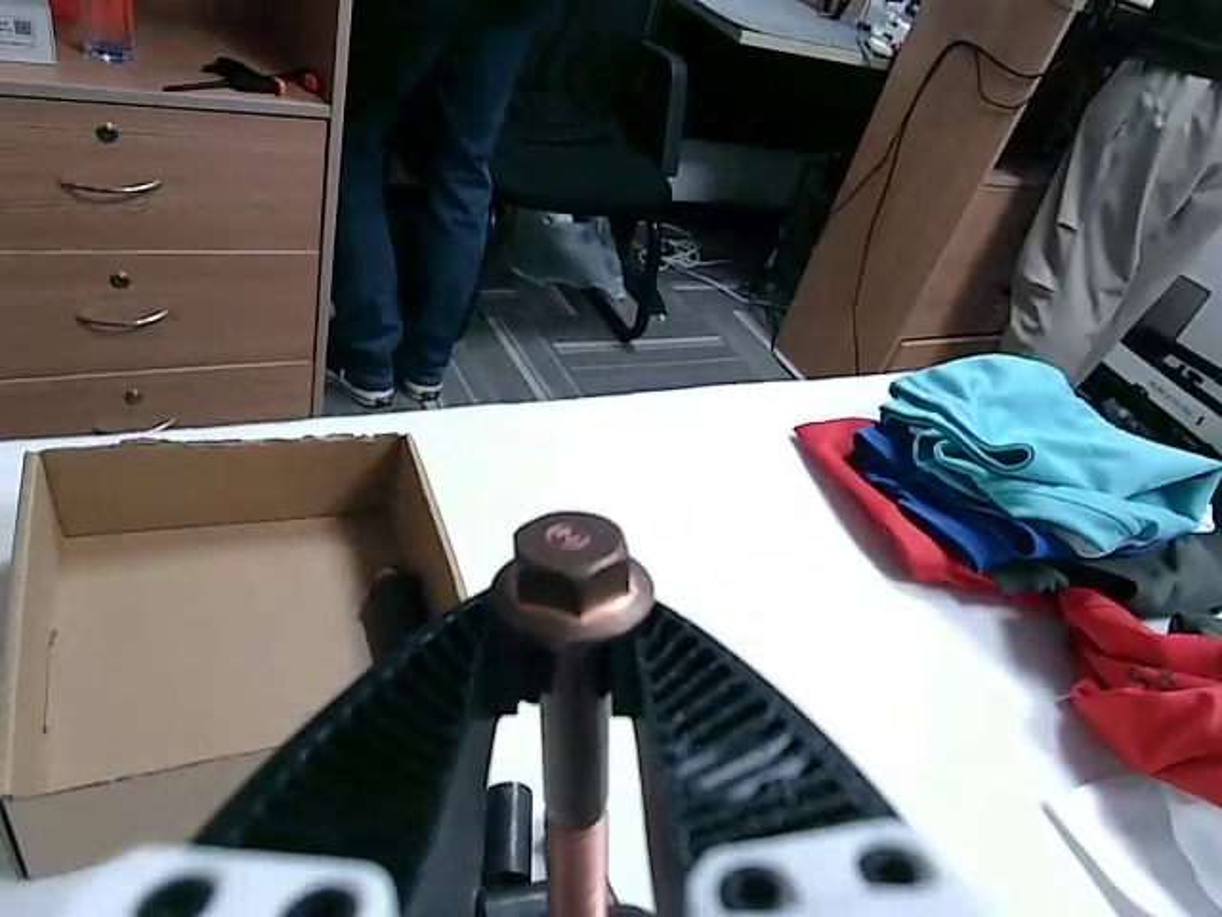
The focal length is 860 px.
How much is the width of the copper-coloured hex-head bolt seen at 569,587?
1.9 cm

How far apart, point to point, are the copper-coloured hex-head bolt seen at 569,587 and the cardboard box seen at 193,577?
Around 31.2 cm, point to point.

Work out how far the copper-coloured hex-head bolt seen at 569,587 is from the camera's viewpoint.
It's about 11.5 cm away.

